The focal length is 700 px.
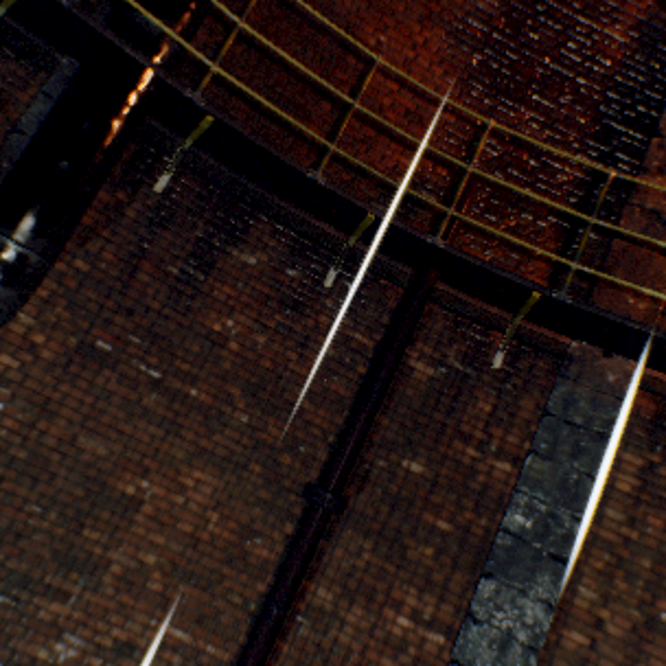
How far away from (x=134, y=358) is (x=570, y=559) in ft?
14.1

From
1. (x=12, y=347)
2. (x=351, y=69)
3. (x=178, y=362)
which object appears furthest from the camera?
(x=351, y=69)

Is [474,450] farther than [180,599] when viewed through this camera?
Yes

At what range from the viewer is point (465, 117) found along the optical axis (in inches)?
287

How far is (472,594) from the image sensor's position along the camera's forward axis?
6494 mm

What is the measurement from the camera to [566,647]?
625cm

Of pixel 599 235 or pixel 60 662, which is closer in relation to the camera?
pixel 60 662

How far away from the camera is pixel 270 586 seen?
6.53 metres

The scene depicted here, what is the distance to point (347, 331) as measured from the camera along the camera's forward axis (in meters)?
6.99

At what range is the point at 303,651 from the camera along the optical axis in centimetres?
644

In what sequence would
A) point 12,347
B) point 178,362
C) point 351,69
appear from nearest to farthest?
1. point 12,347
2. point 178,362
3. point 351,69

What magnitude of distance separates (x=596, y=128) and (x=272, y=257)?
12.0 ft

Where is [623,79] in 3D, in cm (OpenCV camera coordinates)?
(304, -266, 714)

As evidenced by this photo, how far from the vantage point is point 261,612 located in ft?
20.2

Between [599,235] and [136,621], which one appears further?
[599,235]

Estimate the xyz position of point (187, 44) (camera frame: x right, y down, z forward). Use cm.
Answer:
(-115, -229, 542)

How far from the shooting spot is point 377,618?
6501 millimetres

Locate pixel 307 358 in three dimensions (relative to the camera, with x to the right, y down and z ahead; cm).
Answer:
(-24, 23, 689)

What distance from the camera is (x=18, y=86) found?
5921 millimetres

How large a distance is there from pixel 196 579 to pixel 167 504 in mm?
707

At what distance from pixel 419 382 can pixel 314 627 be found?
2442 mm

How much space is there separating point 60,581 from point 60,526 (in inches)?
17.9

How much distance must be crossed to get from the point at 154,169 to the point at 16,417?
8.25ft
